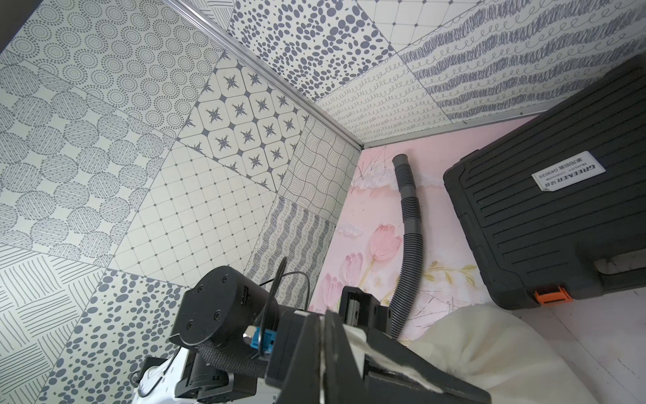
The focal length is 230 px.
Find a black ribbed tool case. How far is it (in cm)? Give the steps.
Pixel: (539, 234)
Edge pixels: (543, 113), (583, 298)
Apparent span = √((583 − 543)² + (298 − 113)²) = 189 px
Physical span ≈ 28.8 cm
Depth = focal length × physical span ÷ apparent span = 230 × 28.8 ÷ 189 = 35.0 cm
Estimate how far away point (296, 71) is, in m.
0.729
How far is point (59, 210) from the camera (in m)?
0.527
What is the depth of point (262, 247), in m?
0.791
